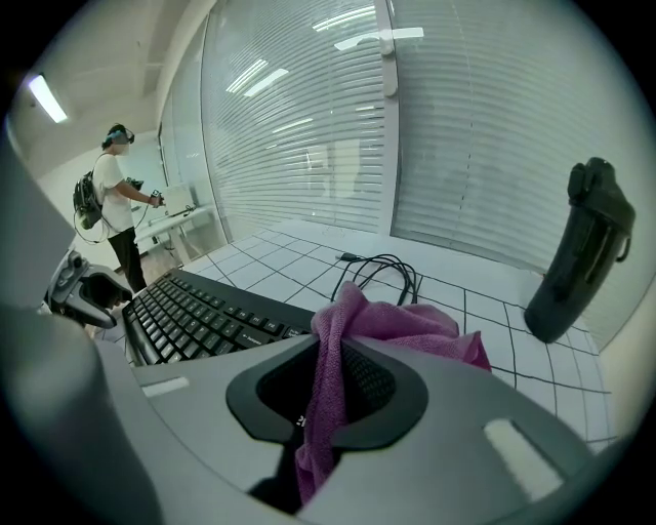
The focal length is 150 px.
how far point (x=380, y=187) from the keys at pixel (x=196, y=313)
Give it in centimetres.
43.1cm
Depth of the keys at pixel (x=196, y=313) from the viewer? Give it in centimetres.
14.3cm
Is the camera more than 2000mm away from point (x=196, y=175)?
no
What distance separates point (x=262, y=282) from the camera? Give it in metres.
0.232m
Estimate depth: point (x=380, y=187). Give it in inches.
14.0in
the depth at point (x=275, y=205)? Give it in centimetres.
60.9cm
